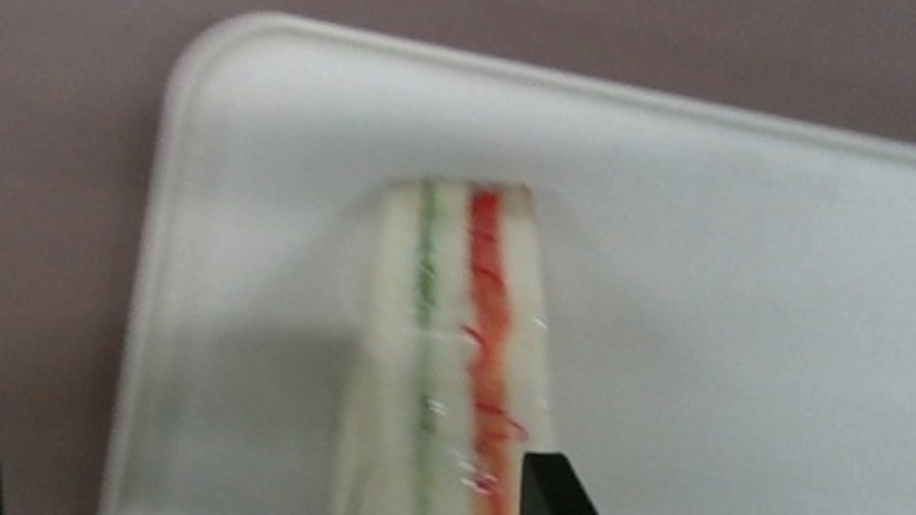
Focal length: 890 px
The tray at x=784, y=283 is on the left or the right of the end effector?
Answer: Right
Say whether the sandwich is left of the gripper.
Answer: No
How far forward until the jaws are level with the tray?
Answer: 148 mm
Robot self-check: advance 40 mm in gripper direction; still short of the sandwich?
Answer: Yes
